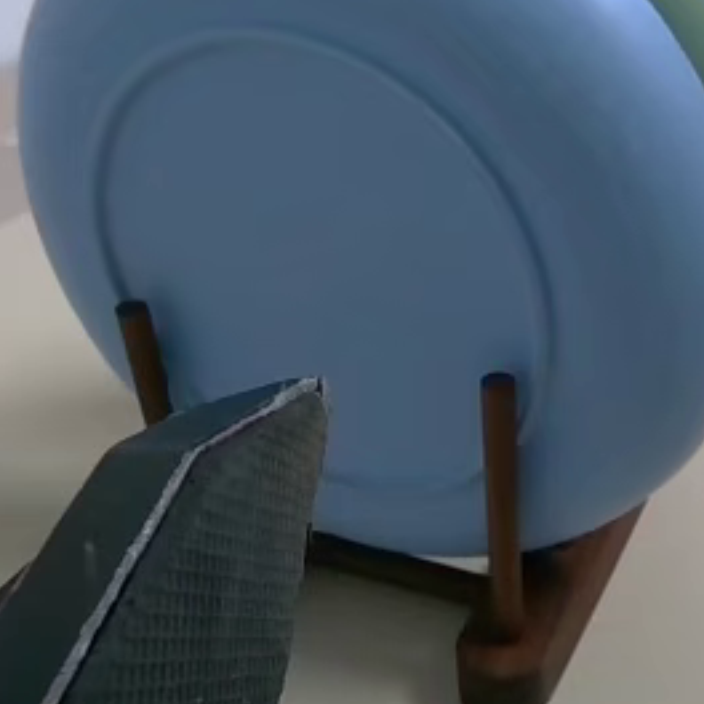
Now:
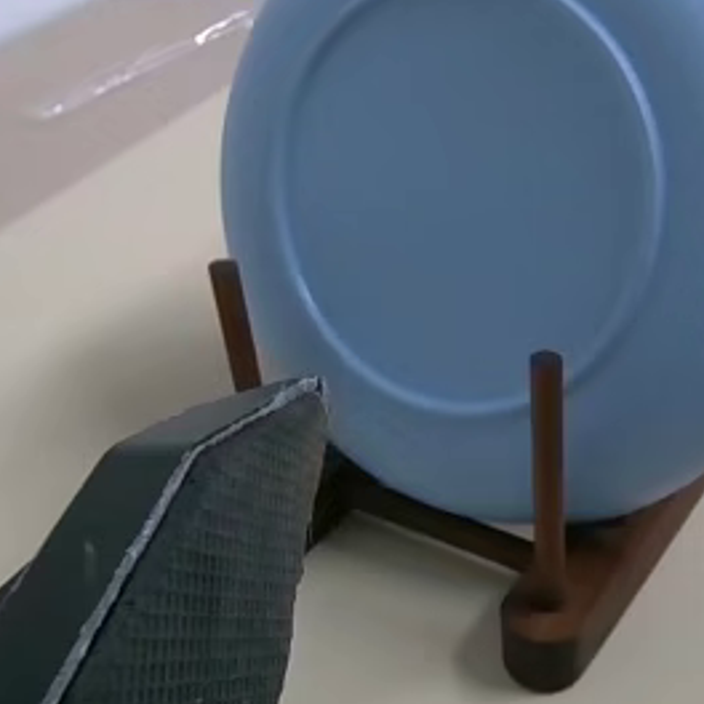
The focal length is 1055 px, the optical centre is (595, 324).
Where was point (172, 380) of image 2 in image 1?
[119, 408]
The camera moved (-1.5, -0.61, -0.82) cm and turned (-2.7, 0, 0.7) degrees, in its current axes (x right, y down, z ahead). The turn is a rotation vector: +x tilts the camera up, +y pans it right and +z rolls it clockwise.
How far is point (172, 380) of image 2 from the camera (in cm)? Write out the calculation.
In image 1: (119, 408)
Lens distortion: small
Without the rotation = (119, 408) rotated by (2.7, 0, -0.7) degrees = (121, 364)
Parallax in x = 121 - 172 = -51 px
Pixels from centre = 121 - 595 = -474 px
Depth = (focal length × move right - pixels from centre × move ahead) / parallax = (1055 × (-1.5) - (-474) × (-0.82)) / (-51) = (-1582.5 - 388.68) / (-51) = -1971.18 / (-51) = 38.7 cm
